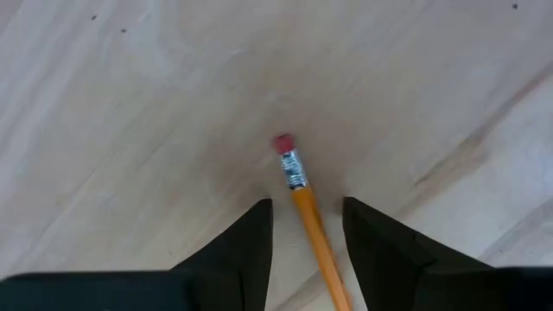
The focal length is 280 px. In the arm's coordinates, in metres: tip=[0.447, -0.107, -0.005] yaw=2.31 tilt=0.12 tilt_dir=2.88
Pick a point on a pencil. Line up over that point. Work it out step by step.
Pencil: pixel (304, 207)
Spot straight below the gripper: (304, 207)
Error right in the picture ~ -0.002 m
Error up in the picture ~ 0.003 m
Picture right, in the arm's axes = (cos(yaw), sin(yaw)) = (cos(2.31), sin(2.31)) = (-0.674, 0.739)
Picture up, in the arm's axes = (-sin(yaw), cos(yaw)) = (-0.739, -0.674)
Move = error right * picture right + error up * picture up = -0.002 * (-0.674, 0.739) + 0.003 * (-0.739, -0.674) = (-0.001, -0.004) m
Target = tip + move = (0.447, -0.107) + (-0.001, -0.004) = (0.446, -0.111) m
Length of the move = sqrt((-0.001)**2 + (-0.004)**2) = 0.004 m
Lined up before moving (within 0.02 m)? 0.004 < 0.02, so yes
